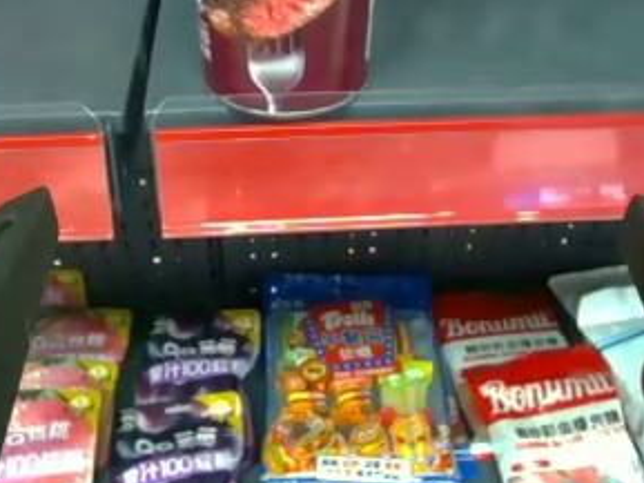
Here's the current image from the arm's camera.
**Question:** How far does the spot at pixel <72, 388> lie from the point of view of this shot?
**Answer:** 616 mm.

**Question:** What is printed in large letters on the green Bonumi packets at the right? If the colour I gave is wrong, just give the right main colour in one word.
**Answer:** Red

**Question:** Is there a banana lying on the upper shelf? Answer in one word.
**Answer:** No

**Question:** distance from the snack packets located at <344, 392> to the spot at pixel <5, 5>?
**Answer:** 411 mm.

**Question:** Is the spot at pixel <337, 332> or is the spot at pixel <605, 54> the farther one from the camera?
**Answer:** The spot at pixel <337, 332>.

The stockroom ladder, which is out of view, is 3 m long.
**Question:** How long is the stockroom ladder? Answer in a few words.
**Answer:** 3 m

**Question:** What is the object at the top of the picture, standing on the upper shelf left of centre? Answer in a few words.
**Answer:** A dark red can

